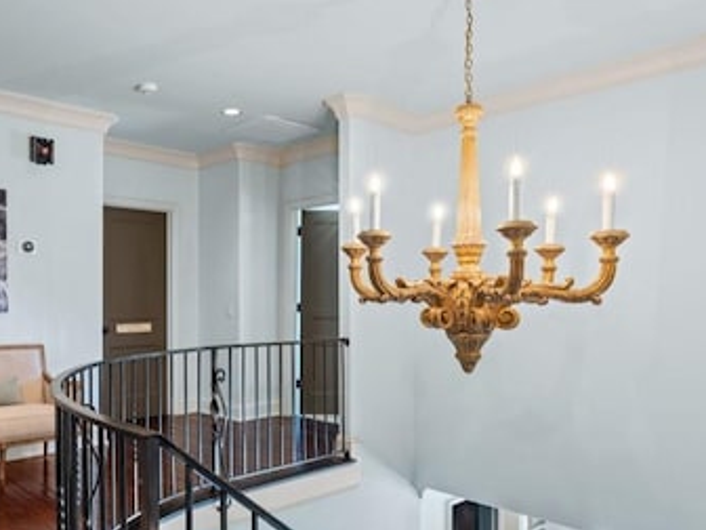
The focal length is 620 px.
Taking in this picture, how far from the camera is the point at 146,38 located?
3.55 metres

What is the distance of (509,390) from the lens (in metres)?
4.94

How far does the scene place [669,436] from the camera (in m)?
4.32

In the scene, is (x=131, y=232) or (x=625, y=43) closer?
(x=625, y=43)

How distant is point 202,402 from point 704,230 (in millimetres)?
4388

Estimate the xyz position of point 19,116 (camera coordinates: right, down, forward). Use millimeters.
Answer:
(-2488, -1118, 4320)

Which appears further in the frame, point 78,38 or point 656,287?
point 656,287

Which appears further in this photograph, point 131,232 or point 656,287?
point 131,232

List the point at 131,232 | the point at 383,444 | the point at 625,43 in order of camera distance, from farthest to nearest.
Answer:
1. the point at 131,232
2. the point at 383,444
3. the point at 625,43

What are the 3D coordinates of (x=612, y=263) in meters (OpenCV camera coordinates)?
(0.94, 0.00, 2.59)

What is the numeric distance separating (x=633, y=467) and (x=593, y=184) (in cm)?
189

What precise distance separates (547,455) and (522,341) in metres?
0.82

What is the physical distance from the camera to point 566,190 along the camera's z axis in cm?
478

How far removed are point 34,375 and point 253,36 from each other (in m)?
2.79

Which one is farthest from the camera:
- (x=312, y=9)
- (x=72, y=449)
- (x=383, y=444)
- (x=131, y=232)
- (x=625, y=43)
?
(x=131, y=232)

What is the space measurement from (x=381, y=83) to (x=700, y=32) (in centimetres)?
183

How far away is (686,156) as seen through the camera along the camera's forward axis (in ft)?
14.3

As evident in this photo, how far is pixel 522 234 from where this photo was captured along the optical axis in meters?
2.38

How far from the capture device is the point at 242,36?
364 centimetres

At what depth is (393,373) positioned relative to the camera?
5212 mm

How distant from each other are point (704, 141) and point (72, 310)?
4.40 metres

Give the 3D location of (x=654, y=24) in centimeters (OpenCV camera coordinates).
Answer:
(162, -133, 396)

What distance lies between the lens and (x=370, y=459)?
4961 millimetres
